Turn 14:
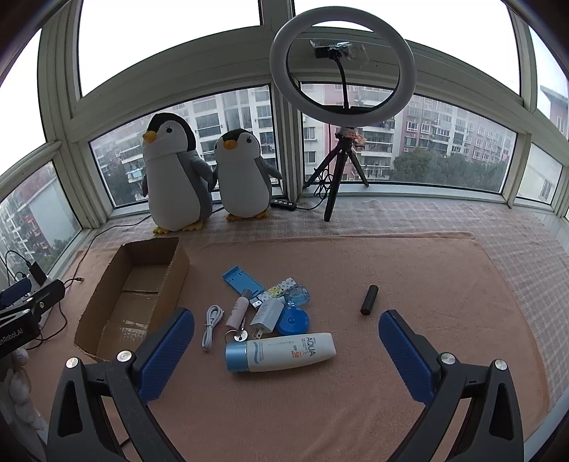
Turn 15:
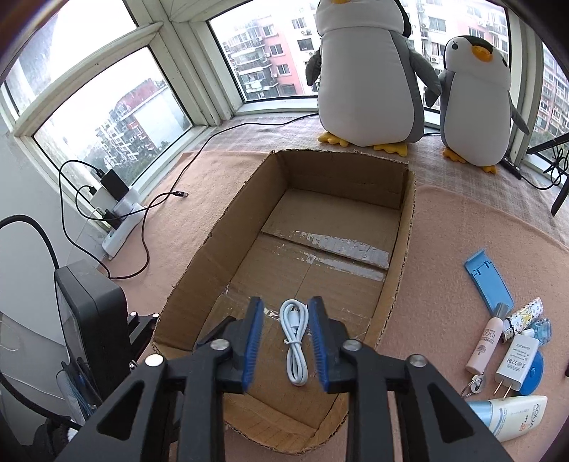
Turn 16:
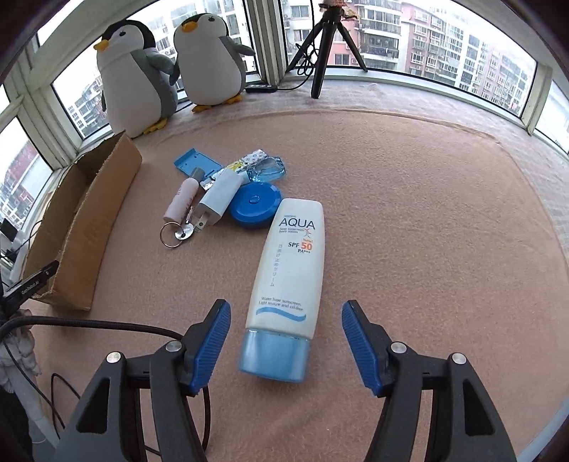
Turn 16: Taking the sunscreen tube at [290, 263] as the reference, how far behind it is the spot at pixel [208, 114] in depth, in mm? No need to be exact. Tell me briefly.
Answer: I'd say 196 millimetres.
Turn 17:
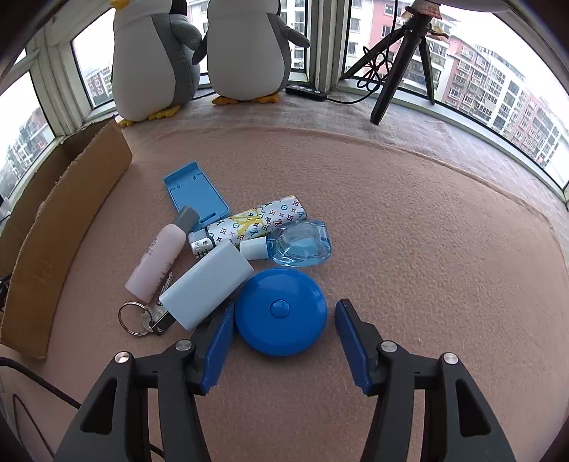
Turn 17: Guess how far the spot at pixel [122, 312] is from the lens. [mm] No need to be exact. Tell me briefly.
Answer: I'd say 118 millimetres.
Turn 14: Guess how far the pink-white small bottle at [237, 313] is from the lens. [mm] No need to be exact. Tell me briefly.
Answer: Approximately 309 millimetres.
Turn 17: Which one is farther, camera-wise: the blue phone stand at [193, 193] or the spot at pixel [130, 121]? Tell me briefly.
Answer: The spot at pixel [130, 121] is the more distant one.
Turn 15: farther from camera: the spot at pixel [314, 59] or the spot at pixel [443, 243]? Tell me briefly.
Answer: The spot at pixel [314, 59] is the farther one.
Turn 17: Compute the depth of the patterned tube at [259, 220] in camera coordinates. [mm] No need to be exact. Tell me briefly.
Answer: Estimated at 143 millimetres.
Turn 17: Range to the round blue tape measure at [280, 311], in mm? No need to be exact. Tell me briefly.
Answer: About 105 millimetres.
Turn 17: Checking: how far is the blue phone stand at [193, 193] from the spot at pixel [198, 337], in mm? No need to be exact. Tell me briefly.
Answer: 123 millimetres
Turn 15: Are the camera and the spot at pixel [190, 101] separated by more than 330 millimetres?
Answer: Yep.
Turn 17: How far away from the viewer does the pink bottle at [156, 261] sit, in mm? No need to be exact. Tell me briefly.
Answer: The depth is 120 millimetres.
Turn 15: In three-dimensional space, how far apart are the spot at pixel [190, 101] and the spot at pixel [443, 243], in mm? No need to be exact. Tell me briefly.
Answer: That's roughly 629 millimetres.
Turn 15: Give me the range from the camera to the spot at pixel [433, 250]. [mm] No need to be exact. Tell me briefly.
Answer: I'd say 194 millimetres.
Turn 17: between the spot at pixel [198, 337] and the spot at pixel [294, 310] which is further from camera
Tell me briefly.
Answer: The spot at pixel [294, 310] is more distant.
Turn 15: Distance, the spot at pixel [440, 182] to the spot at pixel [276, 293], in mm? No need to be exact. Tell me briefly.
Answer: They're about 261 millimetres apart.
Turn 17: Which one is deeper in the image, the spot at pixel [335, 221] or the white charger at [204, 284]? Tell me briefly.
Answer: The spot at pixel [335, 221] is further.
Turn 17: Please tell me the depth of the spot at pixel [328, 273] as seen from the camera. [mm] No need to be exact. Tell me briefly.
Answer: About 135 millimetres.
